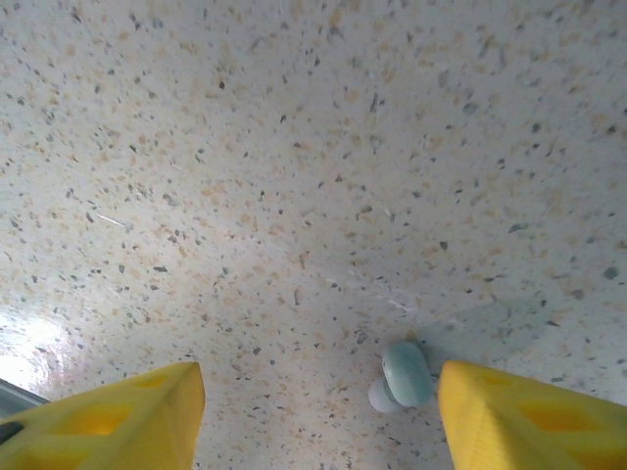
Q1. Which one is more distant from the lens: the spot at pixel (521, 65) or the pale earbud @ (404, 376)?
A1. The pale earbud @ (404, 376)

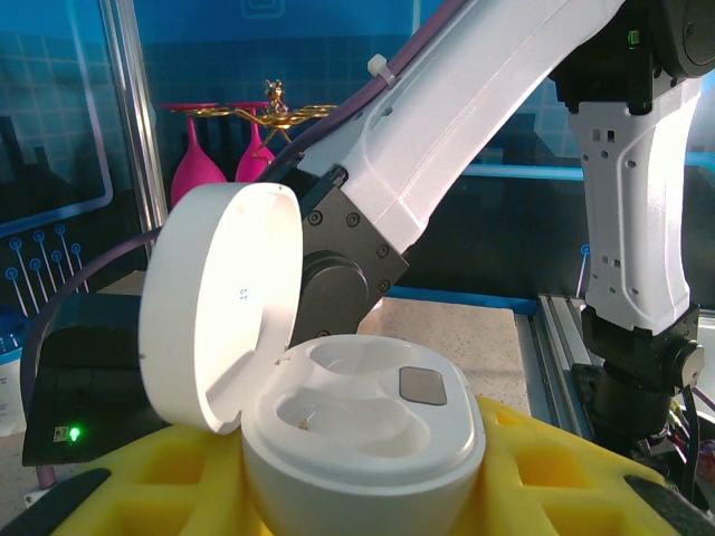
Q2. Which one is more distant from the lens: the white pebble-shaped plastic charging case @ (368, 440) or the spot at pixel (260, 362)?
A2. The spot at pixel (260, 362)

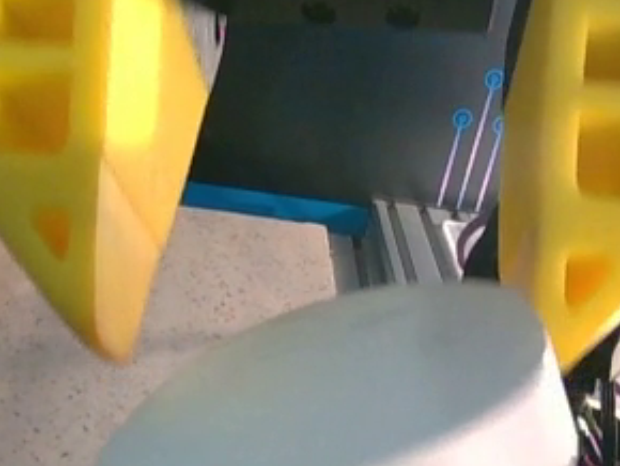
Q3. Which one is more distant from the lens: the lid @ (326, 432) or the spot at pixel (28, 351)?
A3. The spot at pixel (28, 351)

